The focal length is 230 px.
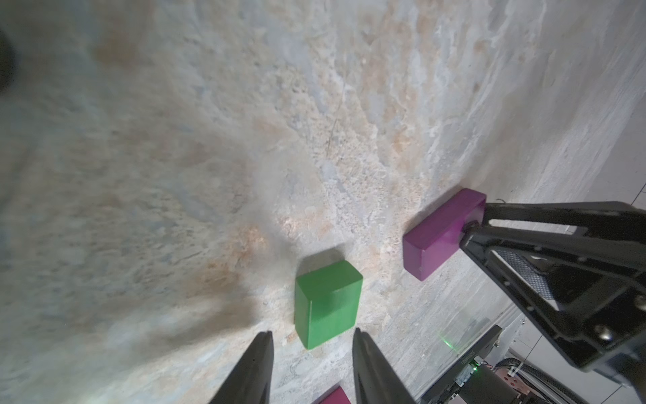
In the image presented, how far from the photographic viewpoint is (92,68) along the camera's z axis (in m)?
0.046

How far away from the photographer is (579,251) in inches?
4.19

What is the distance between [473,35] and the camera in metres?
0.097

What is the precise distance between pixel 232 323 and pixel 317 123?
0.079 m

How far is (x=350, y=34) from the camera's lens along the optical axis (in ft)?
0.229

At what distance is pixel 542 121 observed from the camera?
16.8 cm

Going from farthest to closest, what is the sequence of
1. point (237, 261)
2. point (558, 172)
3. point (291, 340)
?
1. point (558, 172)
2. point (291, 340)
3. point (237, 261)

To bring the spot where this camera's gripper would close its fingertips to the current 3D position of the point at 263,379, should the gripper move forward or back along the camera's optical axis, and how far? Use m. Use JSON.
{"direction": "back", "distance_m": 0.017}

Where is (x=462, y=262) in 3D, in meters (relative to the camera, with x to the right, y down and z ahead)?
(0.131, 0.042, 0.200)

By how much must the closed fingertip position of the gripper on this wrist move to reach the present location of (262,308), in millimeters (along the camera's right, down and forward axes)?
(-22, -12, 1)

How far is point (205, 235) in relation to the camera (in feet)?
0.233

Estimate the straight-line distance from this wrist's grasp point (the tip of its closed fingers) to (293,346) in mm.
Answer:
30

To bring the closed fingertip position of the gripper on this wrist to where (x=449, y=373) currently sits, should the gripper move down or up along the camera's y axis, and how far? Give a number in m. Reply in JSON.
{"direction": "down", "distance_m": 0.178}

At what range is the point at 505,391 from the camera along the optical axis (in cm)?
33.1

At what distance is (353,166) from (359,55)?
35mm

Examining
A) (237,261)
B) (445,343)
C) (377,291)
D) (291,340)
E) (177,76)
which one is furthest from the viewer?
(445,343)

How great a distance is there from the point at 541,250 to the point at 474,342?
0.339m

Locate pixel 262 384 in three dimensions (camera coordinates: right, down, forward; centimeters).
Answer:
(-1.8, 5.6, 7.7)

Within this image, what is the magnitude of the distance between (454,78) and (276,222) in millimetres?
99

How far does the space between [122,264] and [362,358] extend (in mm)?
77

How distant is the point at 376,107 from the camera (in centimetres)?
8.6

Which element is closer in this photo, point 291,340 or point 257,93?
point 257,93

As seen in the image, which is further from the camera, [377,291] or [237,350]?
[377,291]

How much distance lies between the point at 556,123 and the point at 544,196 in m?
0.101

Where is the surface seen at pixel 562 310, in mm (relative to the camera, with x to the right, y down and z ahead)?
(142, 52, 128)

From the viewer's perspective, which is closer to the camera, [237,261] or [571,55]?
[237,261]

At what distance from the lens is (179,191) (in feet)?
0.206
